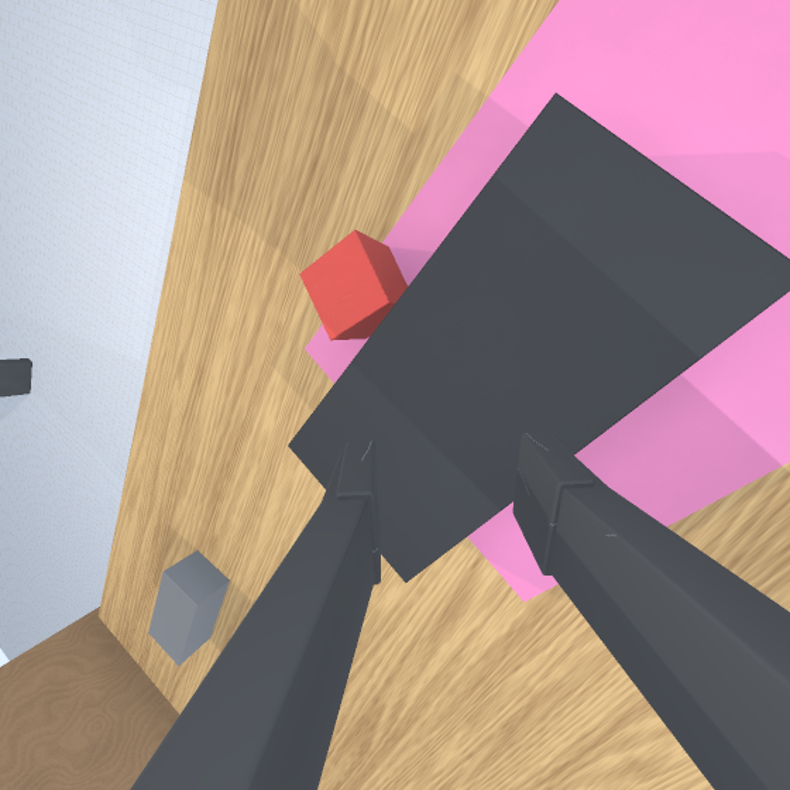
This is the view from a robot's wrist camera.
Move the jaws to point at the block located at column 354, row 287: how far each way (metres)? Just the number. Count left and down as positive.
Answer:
(0.033, -0.038)
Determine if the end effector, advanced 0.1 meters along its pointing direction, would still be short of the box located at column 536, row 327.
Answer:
Nope
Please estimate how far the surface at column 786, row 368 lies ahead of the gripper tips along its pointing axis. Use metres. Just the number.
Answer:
0.065
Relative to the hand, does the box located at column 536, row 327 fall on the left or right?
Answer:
right
